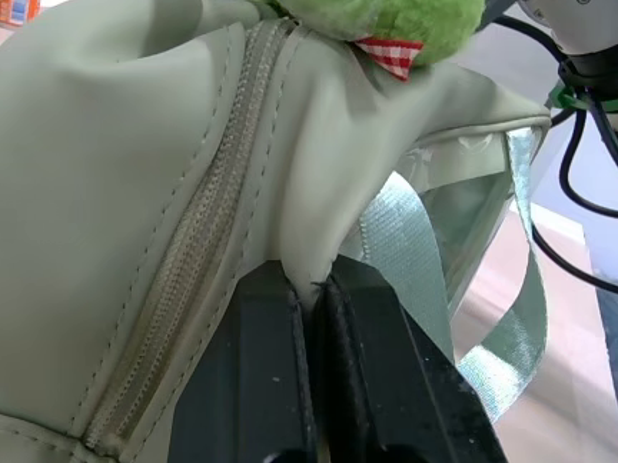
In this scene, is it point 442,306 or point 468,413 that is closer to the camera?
point 468,413

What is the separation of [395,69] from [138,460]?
0.275ft

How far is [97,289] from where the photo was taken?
0.10 m

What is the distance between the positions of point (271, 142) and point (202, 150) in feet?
0.04

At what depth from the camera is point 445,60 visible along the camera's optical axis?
11.5 cm

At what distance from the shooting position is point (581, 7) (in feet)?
0.89

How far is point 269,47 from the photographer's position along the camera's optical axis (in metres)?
0.10

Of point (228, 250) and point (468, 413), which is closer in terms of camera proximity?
point (468, 413)

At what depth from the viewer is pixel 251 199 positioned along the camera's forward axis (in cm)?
9.6

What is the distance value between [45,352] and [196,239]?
3.5cm

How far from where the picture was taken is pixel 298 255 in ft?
0.29

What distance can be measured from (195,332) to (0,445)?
44 millimetres

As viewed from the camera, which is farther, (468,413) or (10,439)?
(10,439)

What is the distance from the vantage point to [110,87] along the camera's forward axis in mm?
95

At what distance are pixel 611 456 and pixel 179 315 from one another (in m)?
0.30

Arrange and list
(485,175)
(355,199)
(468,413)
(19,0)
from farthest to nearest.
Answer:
(19,0), (485,175), (355,199), (468,413)

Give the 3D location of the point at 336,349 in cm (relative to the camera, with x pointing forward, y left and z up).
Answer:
(7.0, -0.3, -1.5)

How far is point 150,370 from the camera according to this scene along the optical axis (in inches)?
3.83

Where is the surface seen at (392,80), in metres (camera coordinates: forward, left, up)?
(0.104, -0.015, 0.027)

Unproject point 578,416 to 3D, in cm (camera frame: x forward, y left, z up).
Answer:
(33.9, -15.6, -10.8)

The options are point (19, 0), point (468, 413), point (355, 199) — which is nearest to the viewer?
point (468, 413)

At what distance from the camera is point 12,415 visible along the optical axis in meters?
0.10

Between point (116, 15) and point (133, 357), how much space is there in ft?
0.21
